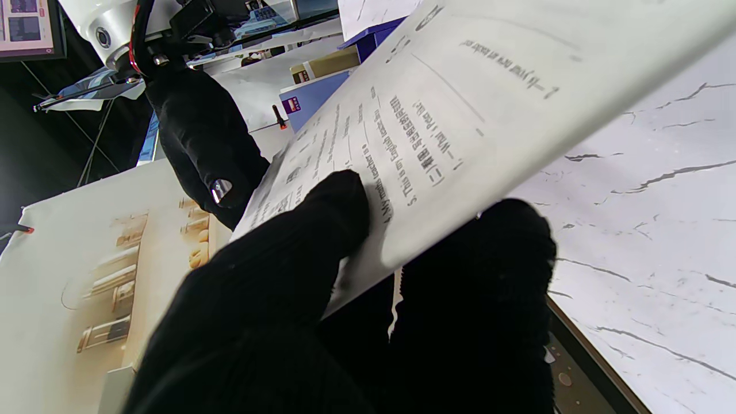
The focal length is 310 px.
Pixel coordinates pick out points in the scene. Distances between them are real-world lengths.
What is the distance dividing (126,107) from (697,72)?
20.056 feet

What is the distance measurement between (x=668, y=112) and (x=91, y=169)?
530.1cm

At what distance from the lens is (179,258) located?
0.802m

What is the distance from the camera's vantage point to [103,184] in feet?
3.561

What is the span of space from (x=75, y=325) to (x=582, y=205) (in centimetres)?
100.5

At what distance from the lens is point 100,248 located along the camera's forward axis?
887mm

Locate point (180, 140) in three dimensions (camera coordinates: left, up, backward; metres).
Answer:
(0.133, 0.059, -0.239)

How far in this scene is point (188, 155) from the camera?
0.801 ft

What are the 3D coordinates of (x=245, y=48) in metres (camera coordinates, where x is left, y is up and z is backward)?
(0.528, 0.811, -1.497)

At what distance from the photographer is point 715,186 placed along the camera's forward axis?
0.658 feet

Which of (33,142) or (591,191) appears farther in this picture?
(33,142)

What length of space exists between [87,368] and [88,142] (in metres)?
4.718

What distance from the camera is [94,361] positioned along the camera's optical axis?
647mm

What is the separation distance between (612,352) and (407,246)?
0.389 meters

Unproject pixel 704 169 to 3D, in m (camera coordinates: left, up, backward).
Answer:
(-0.231, 0.031, -0.203)

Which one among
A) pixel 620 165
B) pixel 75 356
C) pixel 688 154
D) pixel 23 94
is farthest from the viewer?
pixel 23 94

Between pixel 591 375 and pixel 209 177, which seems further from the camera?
pixel 591 375

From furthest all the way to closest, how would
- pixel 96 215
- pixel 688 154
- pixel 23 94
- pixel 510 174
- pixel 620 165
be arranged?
1. pixel 23 94
2. pixel 96 215
3. pixel 620 165
4. pixel 688 154
5. pixel 510 174

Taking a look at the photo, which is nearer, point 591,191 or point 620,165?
point 620,165

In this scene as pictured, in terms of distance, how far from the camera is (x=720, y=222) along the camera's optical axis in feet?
0.675

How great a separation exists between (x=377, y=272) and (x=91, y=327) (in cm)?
89.8

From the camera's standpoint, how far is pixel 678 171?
0.219 m

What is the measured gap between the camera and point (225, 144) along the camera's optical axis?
0.244 metres
